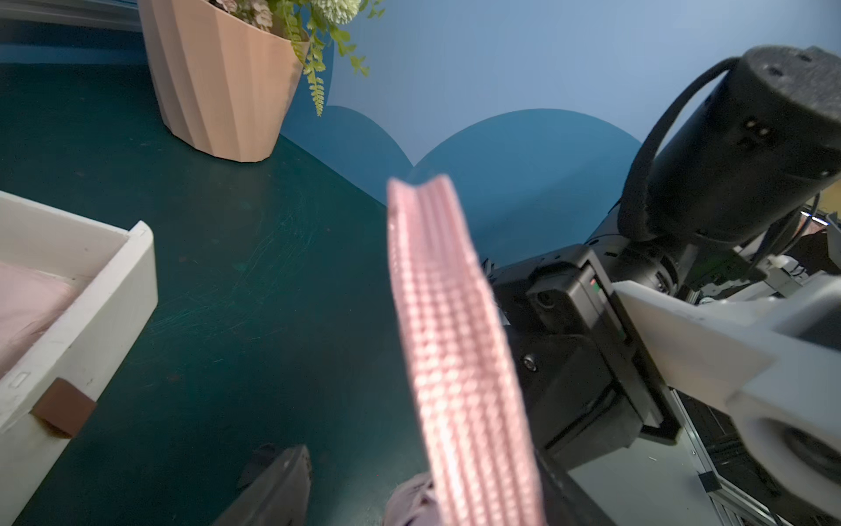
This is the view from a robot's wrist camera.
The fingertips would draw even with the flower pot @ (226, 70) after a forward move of 360 millimetres.
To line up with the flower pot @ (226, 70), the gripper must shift left.
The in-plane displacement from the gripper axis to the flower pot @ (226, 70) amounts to 227 millimetres to the left and 140 millimetres up.
